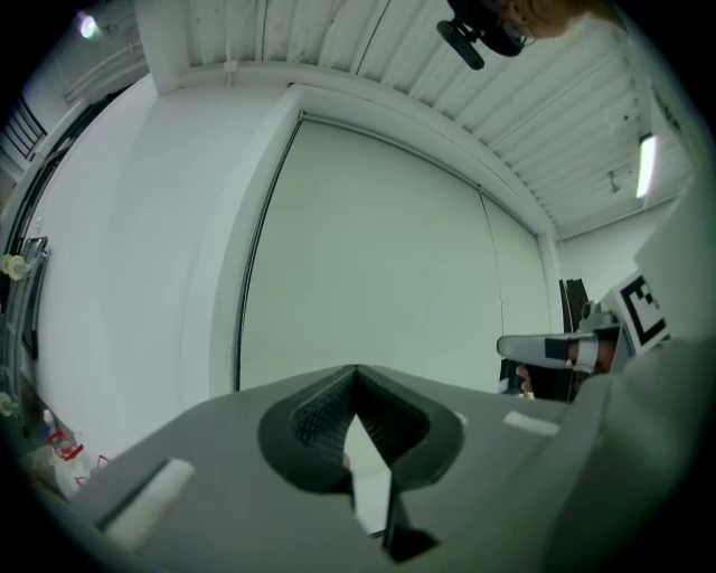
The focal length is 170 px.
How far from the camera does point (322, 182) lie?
75.5 cm

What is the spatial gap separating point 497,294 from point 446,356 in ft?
2.280

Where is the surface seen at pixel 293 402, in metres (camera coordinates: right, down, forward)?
(-0.026, 0.049, 0.060)

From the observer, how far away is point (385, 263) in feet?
2.517

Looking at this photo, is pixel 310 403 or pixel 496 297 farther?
pixel 496 297

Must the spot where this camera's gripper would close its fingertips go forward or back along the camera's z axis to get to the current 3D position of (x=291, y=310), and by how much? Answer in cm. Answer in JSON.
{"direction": "forward", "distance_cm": 49.0}

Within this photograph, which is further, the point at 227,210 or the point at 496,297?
the point at 496,297

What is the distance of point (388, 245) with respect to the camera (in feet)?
2.609

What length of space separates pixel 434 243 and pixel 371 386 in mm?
979

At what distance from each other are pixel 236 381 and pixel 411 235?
1011 millimetres

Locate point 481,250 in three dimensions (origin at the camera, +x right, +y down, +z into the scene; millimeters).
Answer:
(925, -262, 1071)

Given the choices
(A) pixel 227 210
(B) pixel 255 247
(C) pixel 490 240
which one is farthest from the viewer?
(C) pixel 490 240

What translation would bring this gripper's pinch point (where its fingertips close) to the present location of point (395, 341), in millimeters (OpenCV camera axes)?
(161, 193, 593)

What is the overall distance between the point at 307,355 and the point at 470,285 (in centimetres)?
99.6

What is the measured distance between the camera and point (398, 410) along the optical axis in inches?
2.57

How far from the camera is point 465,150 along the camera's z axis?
100.9 cm

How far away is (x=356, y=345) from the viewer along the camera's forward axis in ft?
2.122

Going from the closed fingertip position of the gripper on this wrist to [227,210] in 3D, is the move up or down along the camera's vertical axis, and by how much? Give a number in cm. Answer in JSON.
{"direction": "up", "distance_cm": 27.8}

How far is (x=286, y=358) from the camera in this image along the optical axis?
55.7 cm

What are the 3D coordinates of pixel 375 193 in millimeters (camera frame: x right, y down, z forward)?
(102, -502, 847)

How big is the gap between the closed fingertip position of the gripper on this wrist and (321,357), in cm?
55.0

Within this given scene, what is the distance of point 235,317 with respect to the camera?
509 millimetres

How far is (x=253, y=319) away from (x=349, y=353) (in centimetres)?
38.1

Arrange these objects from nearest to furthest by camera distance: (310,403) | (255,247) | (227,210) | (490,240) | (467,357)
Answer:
1. (310,403)
2. (227,210)
3. (255,247)
4. (467,357)
5. (490,240)

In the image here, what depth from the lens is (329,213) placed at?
2.404 ft

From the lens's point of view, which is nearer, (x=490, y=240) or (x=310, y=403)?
(x=310, y=403)

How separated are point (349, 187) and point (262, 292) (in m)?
0.658
